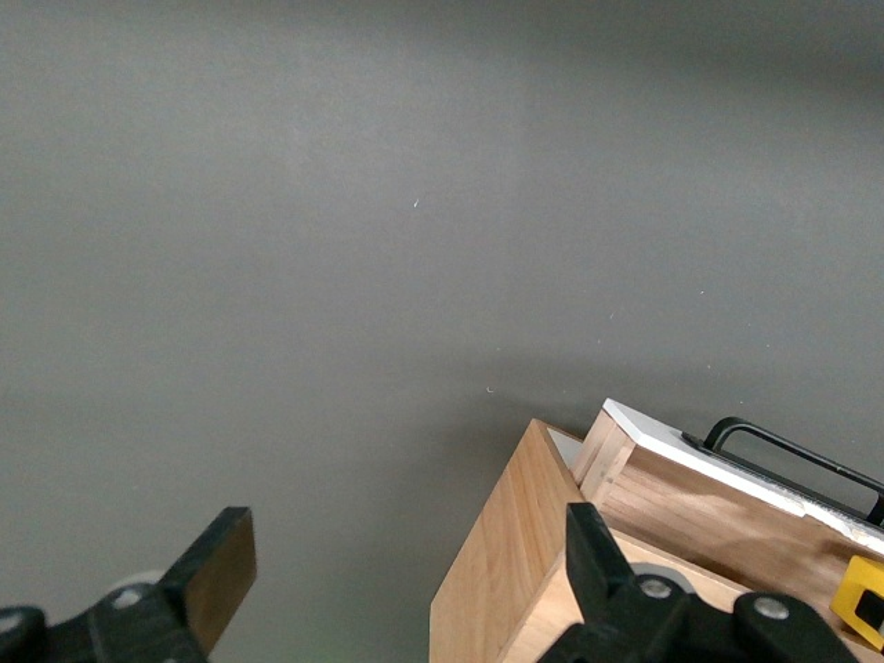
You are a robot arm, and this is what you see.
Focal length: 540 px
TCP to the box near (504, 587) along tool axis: 26.6 centimetres
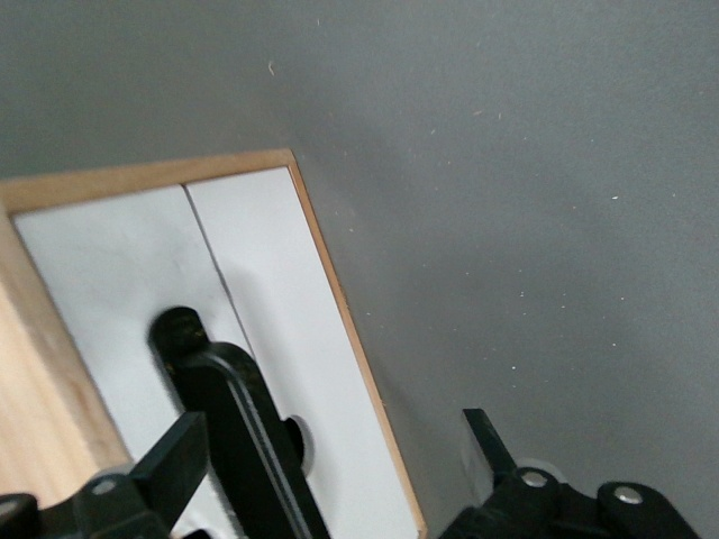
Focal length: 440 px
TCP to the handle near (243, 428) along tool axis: 2.1 centimetres
